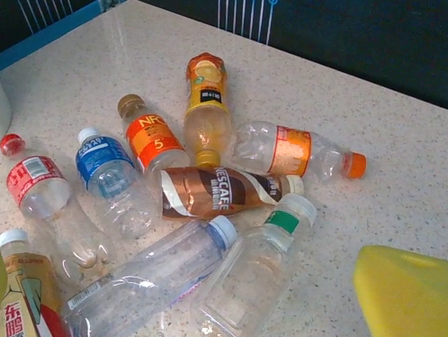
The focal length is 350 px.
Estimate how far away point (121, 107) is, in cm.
50.7
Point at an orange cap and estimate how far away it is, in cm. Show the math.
Location: (356, 170)
Endpoints: (353, 177), (361, 154)
Size in the image = √((361 - 353)² + (177 - 154)²) = 24 px
True size ≈ 2.9 cm
Depth = focal length · true size / size in the image = 350 · 2.9 / 24 = 42.3 cm
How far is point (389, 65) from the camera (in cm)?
52.6
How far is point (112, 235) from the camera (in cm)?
40.3
